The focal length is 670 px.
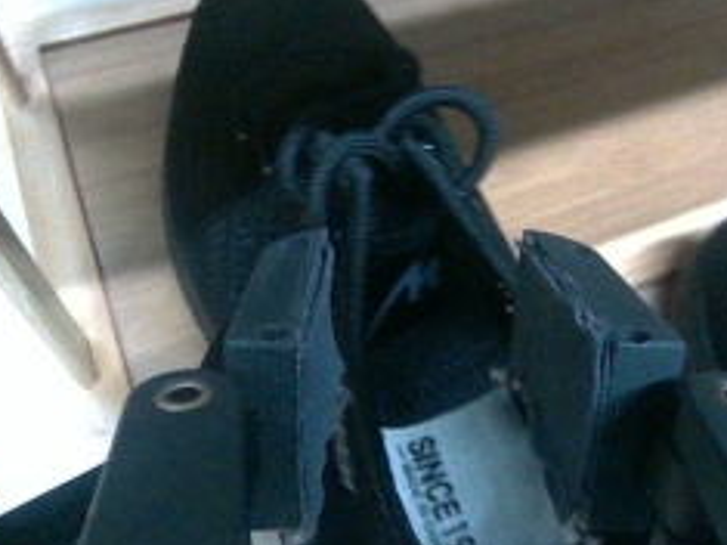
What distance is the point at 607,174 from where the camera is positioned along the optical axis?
0.29 m

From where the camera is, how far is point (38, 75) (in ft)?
0.98

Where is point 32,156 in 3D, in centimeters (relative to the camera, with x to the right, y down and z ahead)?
(-13.6, -4.8, 27.4)

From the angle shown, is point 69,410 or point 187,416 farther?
point 69,410

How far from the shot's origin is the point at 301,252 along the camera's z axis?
9.7 centimetres

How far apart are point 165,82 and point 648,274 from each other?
0.734ft

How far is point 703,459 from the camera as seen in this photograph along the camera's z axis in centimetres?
6.6

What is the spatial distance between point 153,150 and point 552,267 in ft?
0.75

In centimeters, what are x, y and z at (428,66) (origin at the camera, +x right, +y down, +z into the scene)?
(3.1, -9.9, 32.1)

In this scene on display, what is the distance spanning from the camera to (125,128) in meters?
0.29

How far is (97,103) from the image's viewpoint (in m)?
0.29

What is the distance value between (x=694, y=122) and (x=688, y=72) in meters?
0.03

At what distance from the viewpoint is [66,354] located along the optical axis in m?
0.20

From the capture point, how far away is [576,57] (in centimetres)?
33.1

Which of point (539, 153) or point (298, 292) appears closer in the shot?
point (298, 292)

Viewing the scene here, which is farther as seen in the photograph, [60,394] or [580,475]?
[60,394]

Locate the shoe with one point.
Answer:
(295,94)

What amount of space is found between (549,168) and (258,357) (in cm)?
24.1
